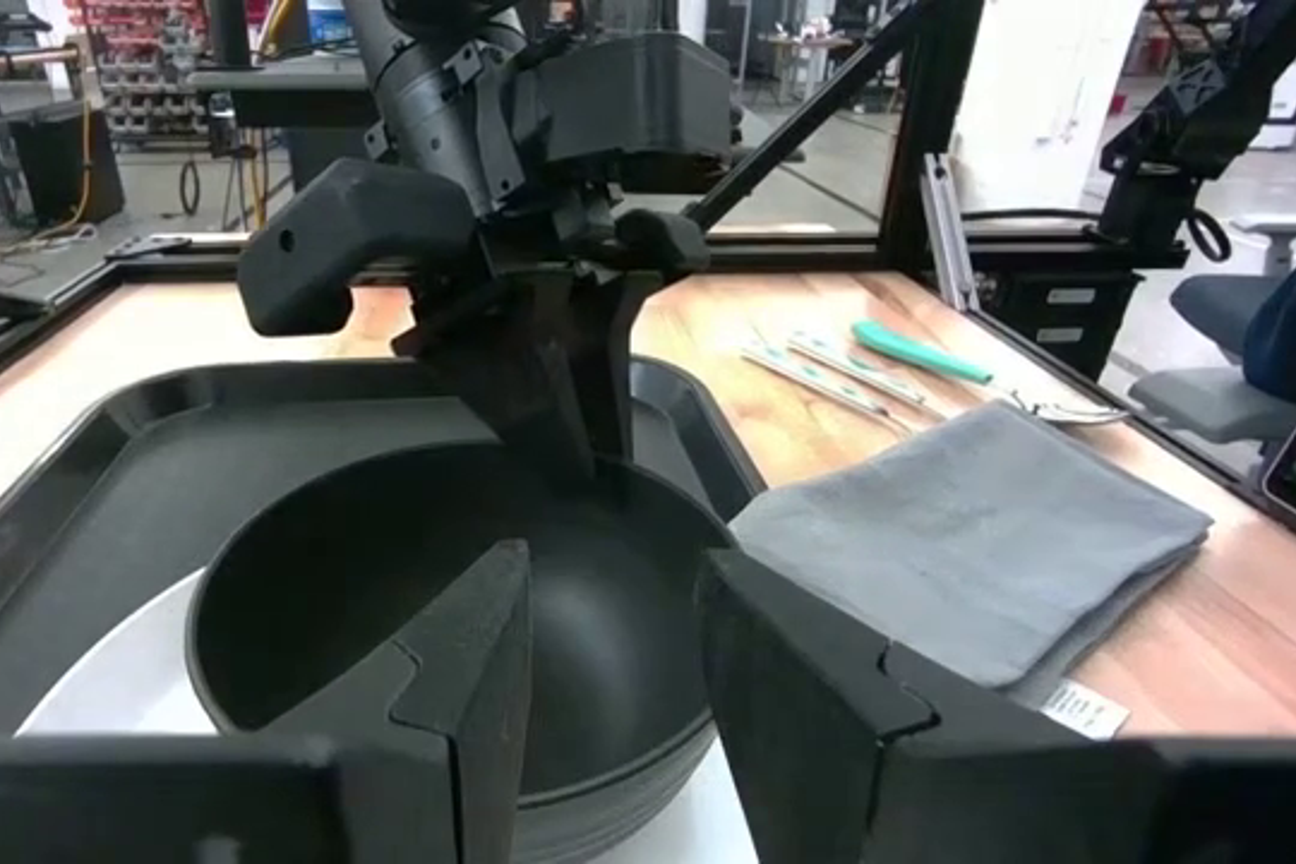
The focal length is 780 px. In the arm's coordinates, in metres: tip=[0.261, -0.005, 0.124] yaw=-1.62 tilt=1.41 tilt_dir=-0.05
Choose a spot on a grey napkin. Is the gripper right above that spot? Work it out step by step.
Grey napkin: pixel (982, 541)
Where the gripper would land: below the image
Gap right in the image ~ 0.180 m
Gap up in the image ~ 0.187 m
Image right, in the arm's axes = (cos(yaw), sin(yaw)) = (cos(-1.62), sin(-1.62)) = (-0.049, -0.999)
Image up, in the arm's axes = (-sin(yaw), cos(yaw)) = (0.999, -0.049)
Move = gap right * image right + gap up * image up = 0.180 * (-0.049, -0.999) + 0.187 * (0.999, -0.049) = (0.178, -0.189) m
New position = tip + move = (0.261, -0.005) + (0.178, -0.189) = (0.439, -0.194) m
Distance to move = sqrt(0.178**2 + (-0.189)**2) = 0.260 m
Lined up (within 0.02 m)? 0.260 >= 0.02, so no
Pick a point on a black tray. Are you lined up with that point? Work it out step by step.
Black tray: pixel (214, 435)
Where the gripper would land: below the image
Gap right in the image ~ -0.210 m
Gap up in the image ~ 0.319 m
Image right, in the arm's axes = (cos(yaw), sin(yaw)) = (cos(-1.62), sin(-1.62)) = (-0.049, -0.999)
Image up, in the arm's axes = (-sin(yaw), cos(yaw)) = (0.999, -0.049)
Move = gap right * image right + gap up * image up = -0.210 * (-0.049, -0.999) + 0.319 * (0.999, -0.049) = (0.329, 0.194) m
New position = tip + move = (0.261, -0.005) + (0.329, 0.194) = (0.590, 0.189) m
Distance to move = sqrt(0.329**2 + 0.194**2) = 0.382 m
Lined up (within 0.02 m)? 0.382 >= 0.02, so no
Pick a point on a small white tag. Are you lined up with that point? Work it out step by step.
Small white tag: pixel (1105, 718)
Where the gripper would land: below the image
Gap right in the image ~ 0.187 m
Gap up in the image ~ 0.103 m
Image right, in the arm's axes = (cos(yaw), sin(yaw)) = (cos(-1.62), sin(-1.62)) = (-0.049, -0.999)
Image up, in the arm's axes = (-sin(yaw), cos(yaw)) = (0.999, -0.049)
Move = gap right * image right + gap up * image up = 0.187 * (-0.049, -0.999) + 0.103 * (0.999, -0.049) = (0.094, -0.192) m
New position = tip + move = (0.261, -0.005) + (0.094, -0.192) = (0.355, -0.197) m
Distance to move = sqrt(0.094**2 + (-0.192)**2) = 0.214 m
Lined up (within 0.02 m)? 0.214 >= 0.02, so no
